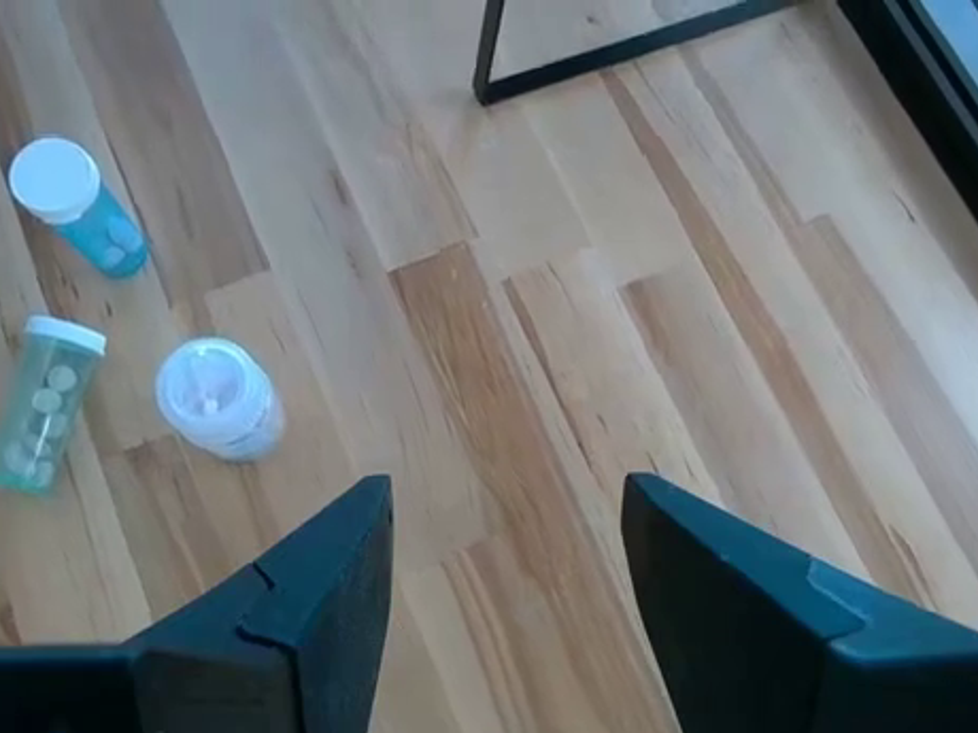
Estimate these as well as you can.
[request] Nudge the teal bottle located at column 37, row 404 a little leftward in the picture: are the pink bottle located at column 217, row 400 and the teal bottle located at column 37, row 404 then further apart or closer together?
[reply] Further apart
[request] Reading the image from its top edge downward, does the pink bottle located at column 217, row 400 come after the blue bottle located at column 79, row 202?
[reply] Yes
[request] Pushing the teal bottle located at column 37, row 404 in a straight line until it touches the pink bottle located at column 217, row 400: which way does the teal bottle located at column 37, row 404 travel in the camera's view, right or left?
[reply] Right
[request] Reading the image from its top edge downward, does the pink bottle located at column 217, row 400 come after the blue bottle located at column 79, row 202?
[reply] Yes
